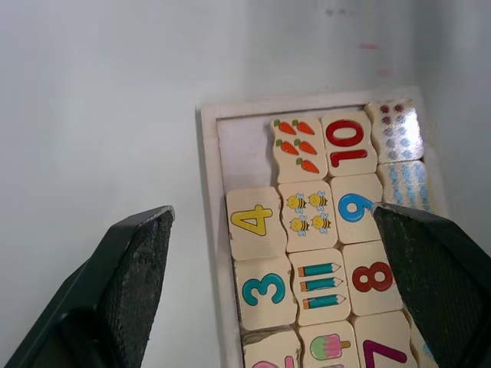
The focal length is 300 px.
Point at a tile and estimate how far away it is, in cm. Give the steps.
Position in the image: (319, 275)
Endpoints: (314, 250), (325, 322)
Apparent size = sqrt((325 - 314)^2 + (322 - 250)^2) = 73 px
True size: about 3.6 cm
Distance from the camera = focal length * true size / apparent size = 300 * 3.6 / 73 = 14.8 cm
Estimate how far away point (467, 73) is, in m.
0.180
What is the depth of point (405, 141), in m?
0.167
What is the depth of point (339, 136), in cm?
16.5
